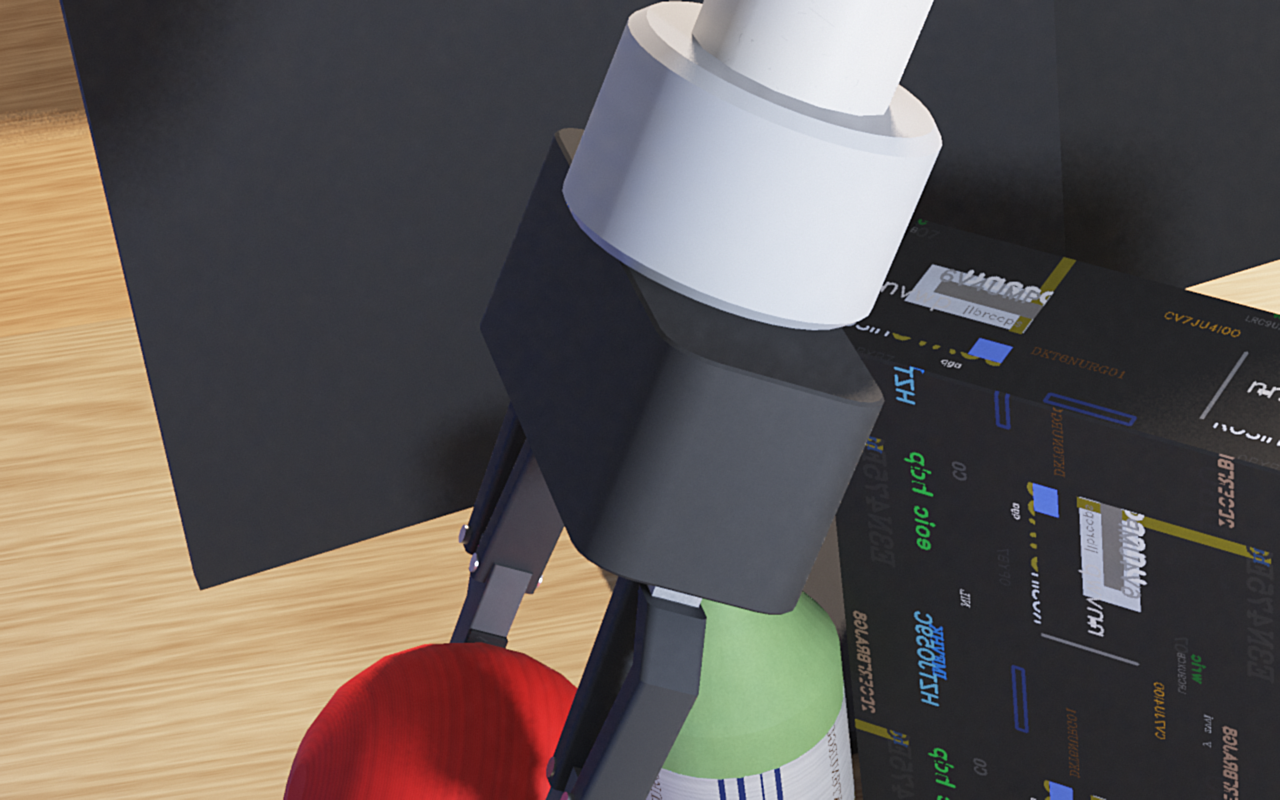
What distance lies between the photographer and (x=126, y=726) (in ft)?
4.39

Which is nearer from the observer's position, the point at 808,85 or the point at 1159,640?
the point at 808,85

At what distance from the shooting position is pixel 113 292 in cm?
296.1

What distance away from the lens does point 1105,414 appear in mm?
1069

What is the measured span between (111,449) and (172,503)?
1.55 inches

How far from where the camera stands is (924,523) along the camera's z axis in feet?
3.69

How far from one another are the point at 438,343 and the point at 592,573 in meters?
0.15

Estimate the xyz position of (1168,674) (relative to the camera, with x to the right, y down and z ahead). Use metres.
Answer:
(0.142, 0.074, 1.113)

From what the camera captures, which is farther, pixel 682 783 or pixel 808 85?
pixel 682 783

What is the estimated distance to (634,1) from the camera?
1194mm

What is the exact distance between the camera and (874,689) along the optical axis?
3.872 ft

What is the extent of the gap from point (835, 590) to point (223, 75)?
294 millimetres

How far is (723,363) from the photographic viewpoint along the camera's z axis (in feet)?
2.72

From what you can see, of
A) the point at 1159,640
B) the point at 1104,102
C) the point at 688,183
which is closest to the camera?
the point at 688,183

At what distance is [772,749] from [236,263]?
0.21 m

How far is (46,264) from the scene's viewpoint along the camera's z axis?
9.823ft

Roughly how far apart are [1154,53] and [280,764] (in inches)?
13.92

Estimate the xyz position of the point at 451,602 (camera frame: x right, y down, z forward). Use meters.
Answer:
(-0.062, 0.067, 1.367)

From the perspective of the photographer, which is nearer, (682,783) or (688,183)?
(688,183)

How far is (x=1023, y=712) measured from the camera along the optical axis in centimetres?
115.3

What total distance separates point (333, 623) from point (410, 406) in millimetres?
134

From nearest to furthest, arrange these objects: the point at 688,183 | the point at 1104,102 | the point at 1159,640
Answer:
the point at 688,183, the point at 1159,640, the point at 1104,102

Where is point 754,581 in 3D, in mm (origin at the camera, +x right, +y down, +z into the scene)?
(23, 37, 850)
